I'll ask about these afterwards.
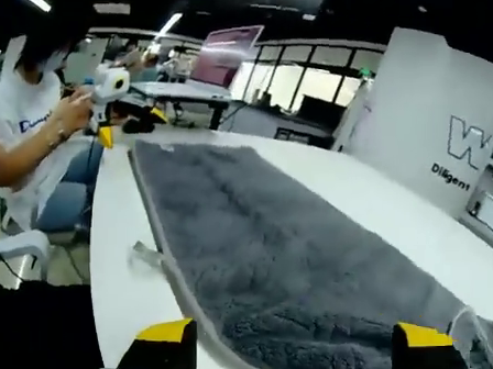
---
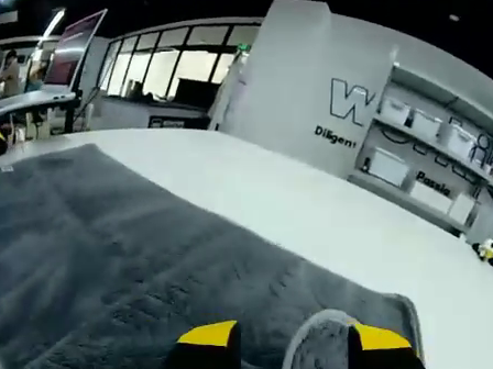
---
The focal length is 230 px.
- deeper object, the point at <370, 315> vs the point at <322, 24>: the point at <322, 24>
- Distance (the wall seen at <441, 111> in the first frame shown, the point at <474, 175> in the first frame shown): 0.83 m
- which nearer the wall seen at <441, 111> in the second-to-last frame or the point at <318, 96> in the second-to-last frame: the wall seen at <441, 111> in the second-to-last frame
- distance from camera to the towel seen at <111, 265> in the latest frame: 0.18 m
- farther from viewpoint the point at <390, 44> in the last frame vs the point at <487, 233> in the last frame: the point at <390, 44> in the last frame
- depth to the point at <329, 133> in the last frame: 2.54 m
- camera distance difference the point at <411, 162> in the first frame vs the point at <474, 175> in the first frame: 0.64 m
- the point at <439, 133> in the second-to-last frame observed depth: 1.93 m
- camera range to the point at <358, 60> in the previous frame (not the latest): 3.32 m
